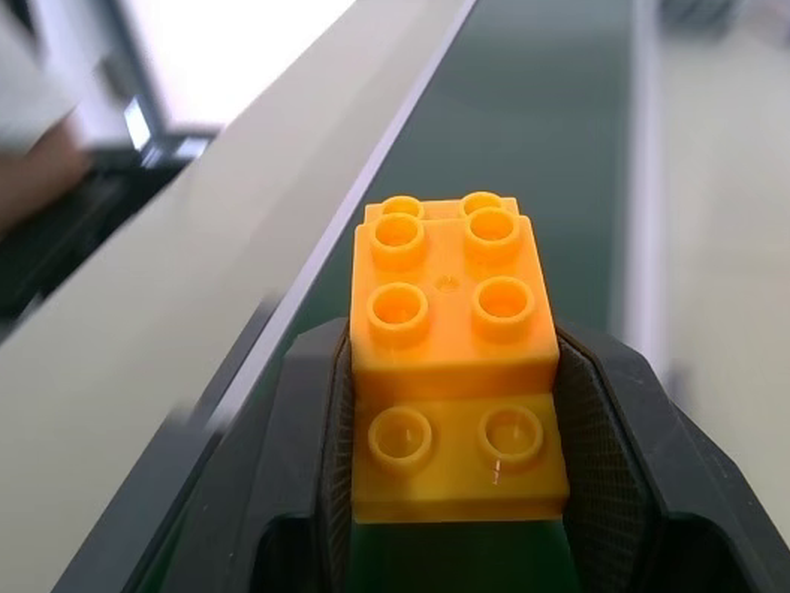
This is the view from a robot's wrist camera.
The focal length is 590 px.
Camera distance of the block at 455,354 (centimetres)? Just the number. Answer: 8.5
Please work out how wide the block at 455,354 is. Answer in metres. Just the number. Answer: 0.029
